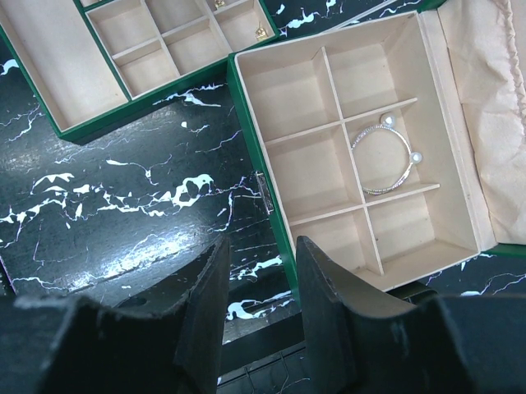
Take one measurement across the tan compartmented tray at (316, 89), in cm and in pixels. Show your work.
Actual size ≈ 22.3 cm
Edges: (325, 33), (399, 285)
Size in pixels = sqrt((399 - 325)^2 + (285 - 33)^2) = 263 px
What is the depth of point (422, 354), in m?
0.037
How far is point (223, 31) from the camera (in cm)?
30.5
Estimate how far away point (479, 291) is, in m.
0.359
